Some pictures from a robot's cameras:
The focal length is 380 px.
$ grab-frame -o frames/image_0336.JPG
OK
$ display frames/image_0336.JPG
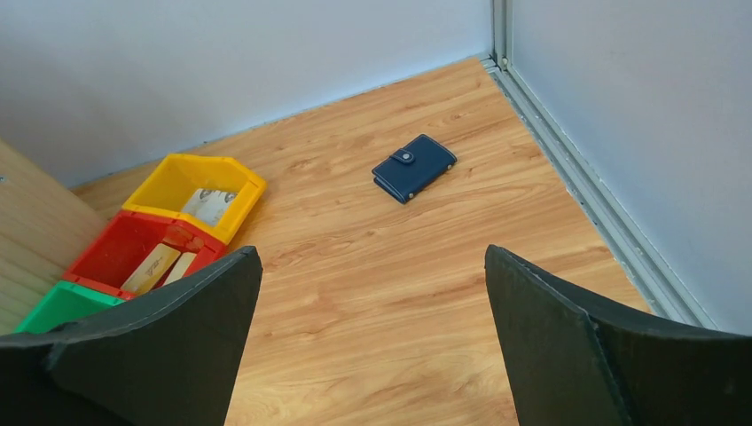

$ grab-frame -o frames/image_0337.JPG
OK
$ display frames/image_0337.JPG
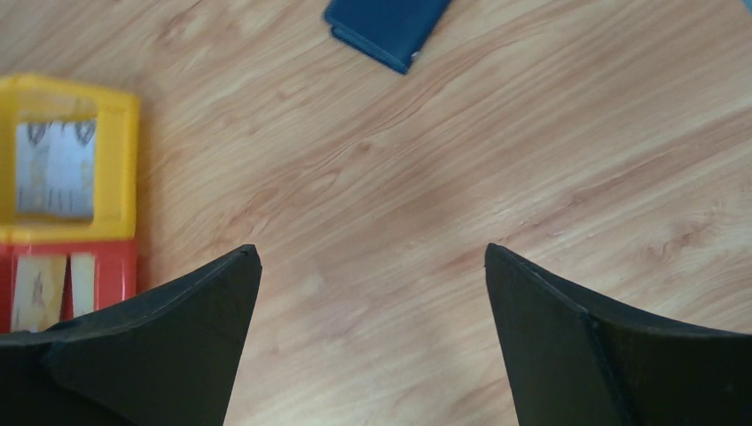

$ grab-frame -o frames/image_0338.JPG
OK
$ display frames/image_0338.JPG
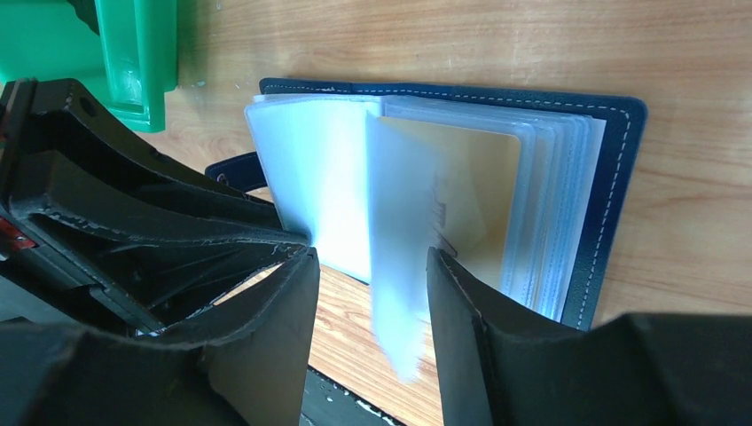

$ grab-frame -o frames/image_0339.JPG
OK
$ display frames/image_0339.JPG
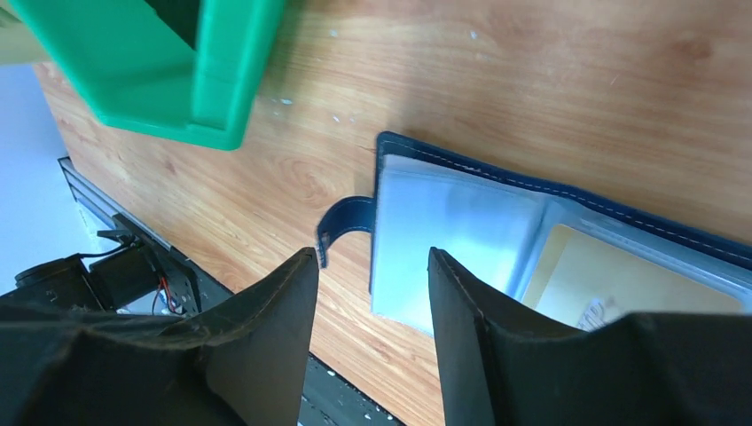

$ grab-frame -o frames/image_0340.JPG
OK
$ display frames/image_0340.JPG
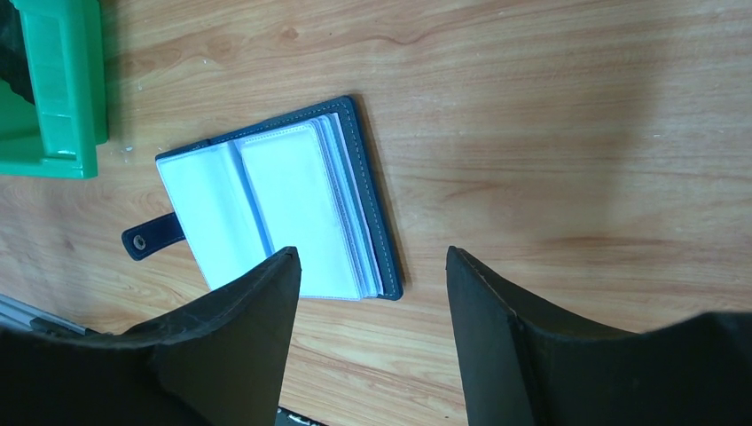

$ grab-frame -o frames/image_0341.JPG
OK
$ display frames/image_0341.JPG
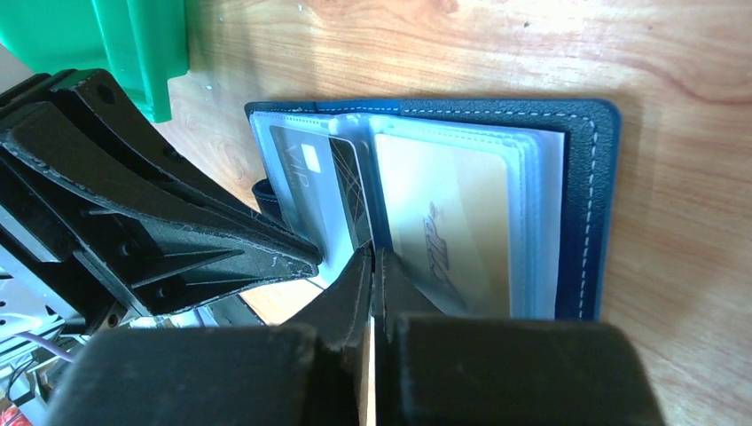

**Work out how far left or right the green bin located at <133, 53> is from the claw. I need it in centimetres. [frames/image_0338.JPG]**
left 12.0 cm

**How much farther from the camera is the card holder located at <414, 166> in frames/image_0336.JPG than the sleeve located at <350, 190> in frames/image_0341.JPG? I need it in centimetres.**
41.2 cm

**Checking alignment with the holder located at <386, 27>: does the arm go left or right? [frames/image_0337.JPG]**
right

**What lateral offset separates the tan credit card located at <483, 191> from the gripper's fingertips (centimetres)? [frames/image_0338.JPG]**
right 4.3 cm

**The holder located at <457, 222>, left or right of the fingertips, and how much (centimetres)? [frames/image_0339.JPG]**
right 4.0 cm

